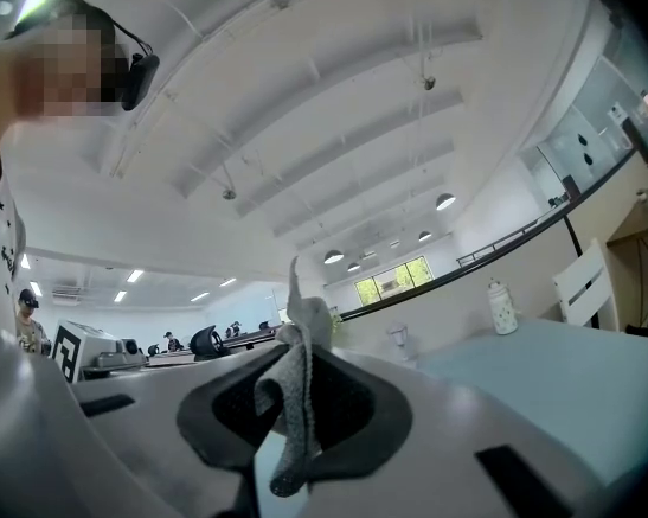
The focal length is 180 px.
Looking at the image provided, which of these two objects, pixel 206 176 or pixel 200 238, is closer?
pixel 206 176

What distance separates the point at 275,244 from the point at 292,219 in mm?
826

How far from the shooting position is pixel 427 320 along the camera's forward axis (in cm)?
66.2

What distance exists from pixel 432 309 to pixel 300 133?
9.919 ft

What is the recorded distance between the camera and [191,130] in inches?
63.98

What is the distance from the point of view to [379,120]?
2.771 meters

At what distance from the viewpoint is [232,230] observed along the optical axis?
11.443ft

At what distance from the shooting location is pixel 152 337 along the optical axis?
3.570 meters

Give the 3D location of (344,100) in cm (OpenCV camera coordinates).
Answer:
(37.3, -239.7, 217.3)

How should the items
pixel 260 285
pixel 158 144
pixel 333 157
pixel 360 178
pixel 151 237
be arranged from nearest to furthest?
1. pixel 158 144
2. pixel 151 237
3. pixel 333 157
4. pixel 360 178
5. pixel 260 285

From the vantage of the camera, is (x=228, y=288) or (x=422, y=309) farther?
(x=228, y=288)

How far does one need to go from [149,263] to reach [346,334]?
8.928 feet

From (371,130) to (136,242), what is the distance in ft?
14.113

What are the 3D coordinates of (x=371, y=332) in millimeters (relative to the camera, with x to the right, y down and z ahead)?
(205, 310, 728)

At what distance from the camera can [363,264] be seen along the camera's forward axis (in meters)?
6.395

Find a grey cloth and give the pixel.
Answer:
(290, 420)

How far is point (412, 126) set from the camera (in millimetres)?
2951

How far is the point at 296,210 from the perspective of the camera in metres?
4.390
